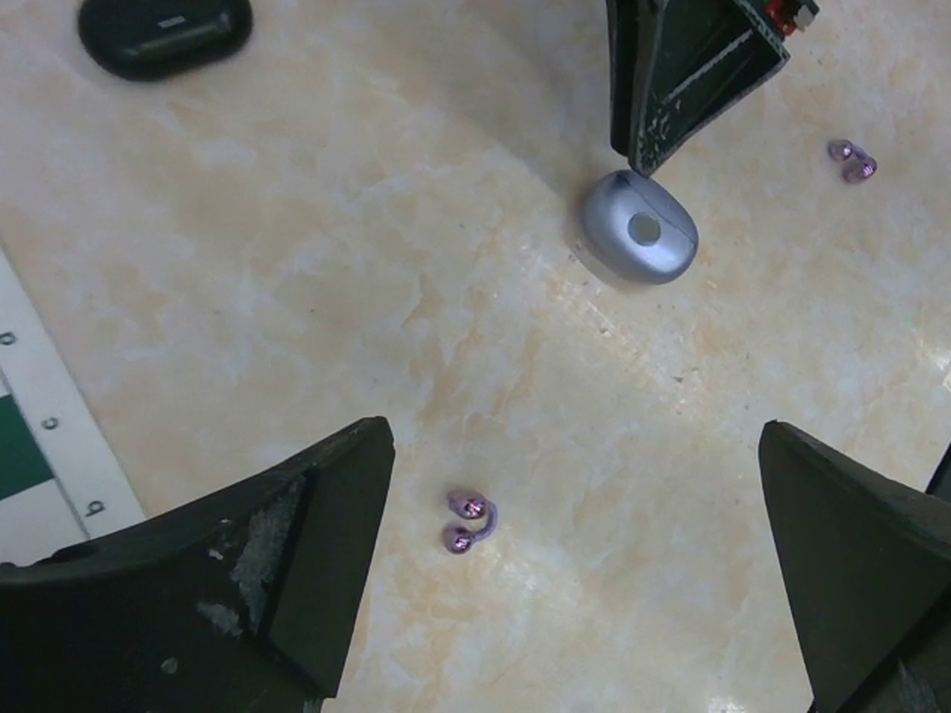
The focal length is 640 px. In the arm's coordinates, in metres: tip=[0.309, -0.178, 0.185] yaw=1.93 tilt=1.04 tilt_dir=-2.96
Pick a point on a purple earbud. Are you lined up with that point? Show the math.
Purple earbud: at (470, 505)
Going straight down, the gripper lands at: (470, 446)
Offset right in the picture ≈ -0.001 m
Offset up in the picture ≈ -0.028 m
Picture right, in the arm's axes = (cos(yaw), sin(yaw)) = (cos(1.93), sin(1.93)) = (-0.352, 0.936)
Picture up, in the arm's axes = (-sin(yaw), cos(yaw)) = (-0.936, -0.352)
Move = offset right * picture right + offset up * picture up = -0.001 * (-0.352, 0.936) + (-0.028) * (-0.936, -0.352) = (0.027, 0.009) m
New position = tip + move = (0.309, -0.178) + (0.027, 0.009) = (0.336, -0.169) m
Distance to move = sqrt(0.027^2 + 0.009^2) = 0.028 m
Lined up (within 0.02 m)? 0.028 >= 0.02, so no
